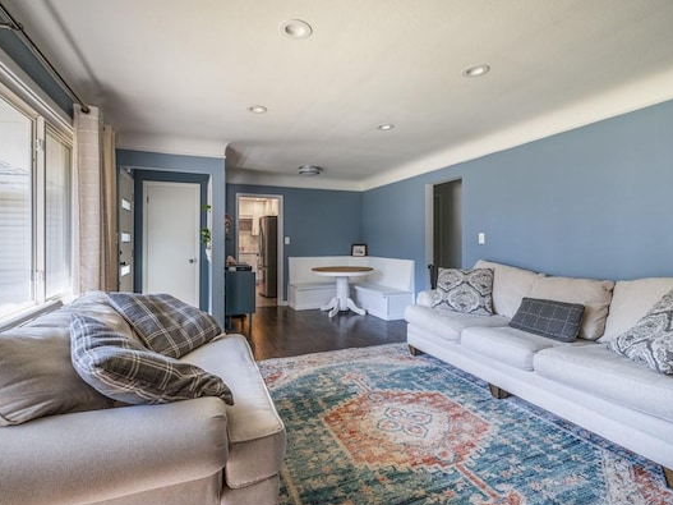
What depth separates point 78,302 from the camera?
2035 millimetres

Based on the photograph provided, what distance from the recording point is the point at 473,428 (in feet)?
7.34

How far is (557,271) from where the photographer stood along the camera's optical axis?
3.35 m

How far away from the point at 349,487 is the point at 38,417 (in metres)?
1.29

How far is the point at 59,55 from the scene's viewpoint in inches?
90.0

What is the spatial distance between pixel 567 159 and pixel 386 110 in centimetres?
168

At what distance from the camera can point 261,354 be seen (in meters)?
3.71

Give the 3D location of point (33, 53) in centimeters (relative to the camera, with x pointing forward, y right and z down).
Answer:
(209, -174, -114)

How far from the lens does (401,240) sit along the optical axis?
590 centimetres

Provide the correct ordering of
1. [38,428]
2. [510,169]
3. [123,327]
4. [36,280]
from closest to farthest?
[38,428] → [123,327] → [36,280] → [510,169]

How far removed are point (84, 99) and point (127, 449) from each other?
3003 millimetres

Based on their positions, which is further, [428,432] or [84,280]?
[84,280]

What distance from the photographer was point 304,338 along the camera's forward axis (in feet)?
14.2

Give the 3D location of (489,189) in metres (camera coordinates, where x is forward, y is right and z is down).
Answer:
(4.07, 1.73, -0.71)

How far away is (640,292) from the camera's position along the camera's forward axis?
2453mm

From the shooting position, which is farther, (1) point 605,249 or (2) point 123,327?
(1) point 605,249

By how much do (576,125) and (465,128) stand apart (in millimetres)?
977

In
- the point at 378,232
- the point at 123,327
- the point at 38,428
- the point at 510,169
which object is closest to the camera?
the point at 38,428

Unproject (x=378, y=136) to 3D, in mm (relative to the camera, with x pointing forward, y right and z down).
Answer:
(4048, 472, -1301)

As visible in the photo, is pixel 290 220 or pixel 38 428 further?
pixel 290 220

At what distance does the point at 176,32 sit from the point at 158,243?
3591mm

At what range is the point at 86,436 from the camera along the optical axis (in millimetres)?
1047

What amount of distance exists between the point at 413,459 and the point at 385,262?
4.49 metres
